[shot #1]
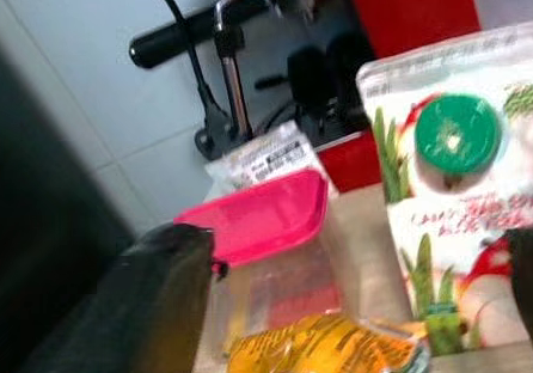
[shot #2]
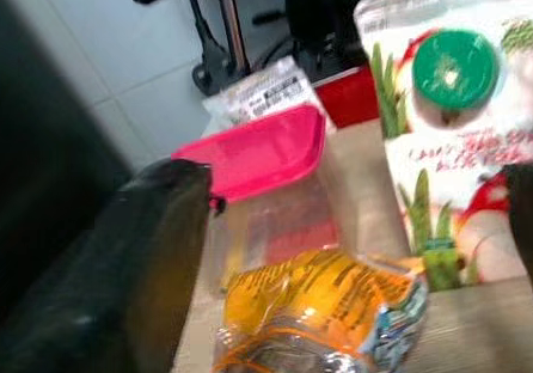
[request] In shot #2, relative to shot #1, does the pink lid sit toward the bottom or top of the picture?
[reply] Top.
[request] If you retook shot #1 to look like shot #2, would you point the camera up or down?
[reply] Down.
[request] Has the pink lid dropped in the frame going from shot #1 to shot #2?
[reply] No.
